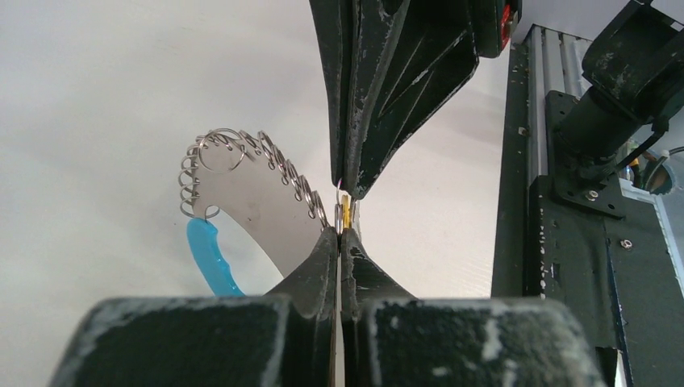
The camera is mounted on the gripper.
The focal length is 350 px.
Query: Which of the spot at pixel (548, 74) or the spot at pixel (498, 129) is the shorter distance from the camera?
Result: The spot at pixel (498, 129).
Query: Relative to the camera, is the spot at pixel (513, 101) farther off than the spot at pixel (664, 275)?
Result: Yes.
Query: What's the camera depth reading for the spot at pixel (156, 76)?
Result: Around 0.399 m.
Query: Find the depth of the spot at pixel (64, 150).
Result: Around 0.318 m.
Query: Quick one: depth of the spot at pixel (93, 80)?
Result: Around 0.381 m.
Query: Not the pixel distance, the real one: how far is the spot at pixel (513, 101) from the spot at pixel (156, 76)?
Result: Around 0.448 m.
